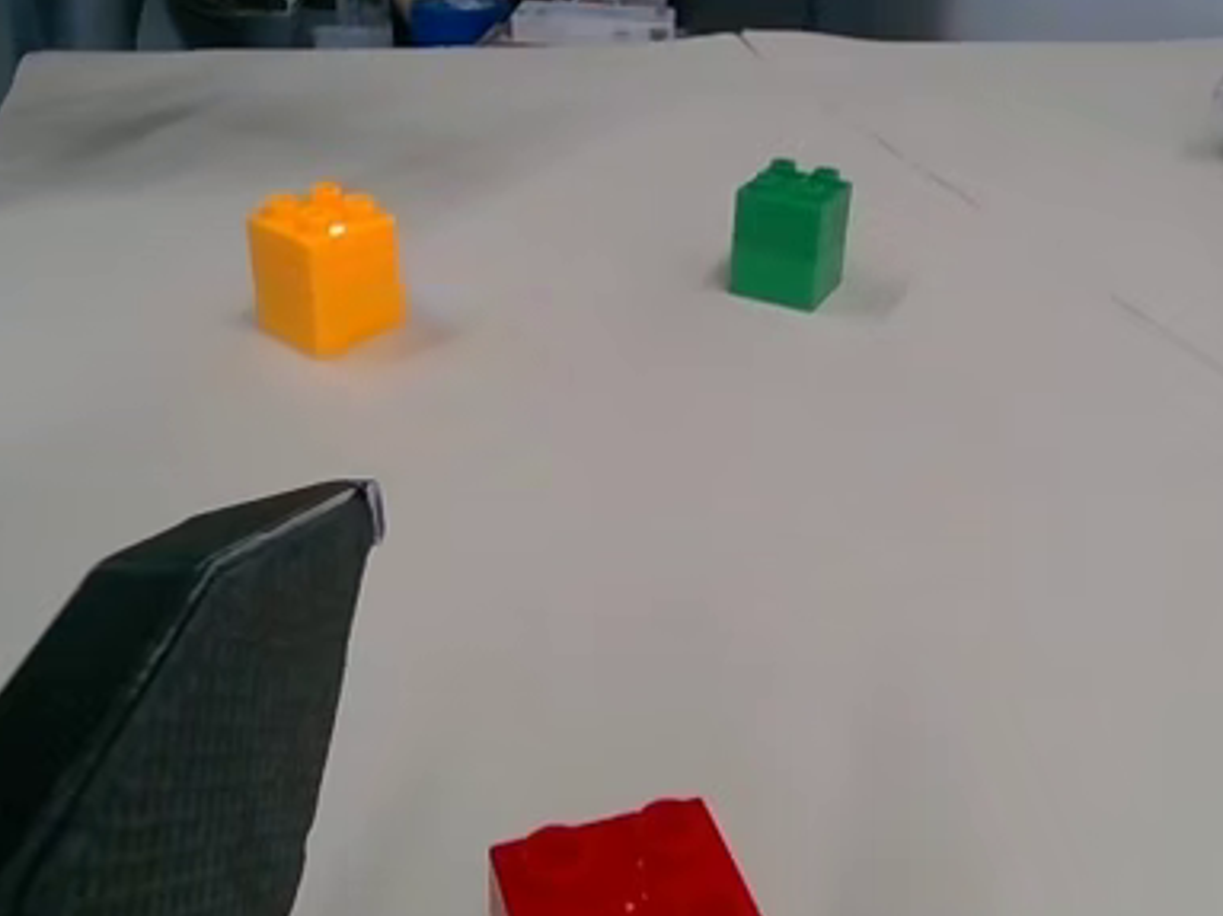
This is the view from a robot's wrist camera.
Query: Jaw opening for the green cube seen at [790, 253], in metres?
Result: approx. 0.037 metres
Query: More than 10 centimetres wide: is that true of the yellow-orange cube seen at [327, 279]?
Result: no
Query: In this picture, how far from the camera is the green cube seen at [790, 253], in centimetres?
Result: approx. 41.6 centimetres
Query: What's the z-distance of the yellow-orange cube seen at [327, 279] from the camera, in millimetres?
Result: approx. 349 millimetres
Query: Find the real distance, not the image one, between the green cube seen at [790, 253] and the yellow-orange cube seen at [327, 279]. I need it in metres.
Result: approx. 0.148 metres
